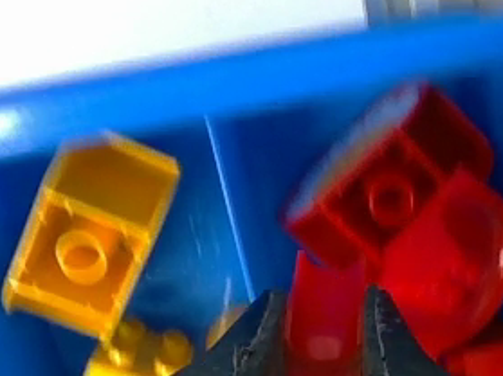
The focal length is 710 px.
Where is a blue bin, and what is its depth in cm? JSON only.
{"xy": [237, 148], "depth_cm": 19.4}
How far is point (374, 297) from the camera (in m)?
0.136
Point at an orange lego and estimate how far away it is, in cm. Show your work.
Location: (101, 207)
Edges: (33, 211), (148, 255)
Apparent size = √((148 - 33)² + (255 - 211)²) = 123 px
Real size ≈ 3.3 cm
Distance from the camera = focal length · real size / apparent size = 710 · 3.3 / 123 = 19.0 cm
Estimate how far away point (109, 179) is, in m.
0.202
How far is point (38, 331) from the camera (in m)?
0.237
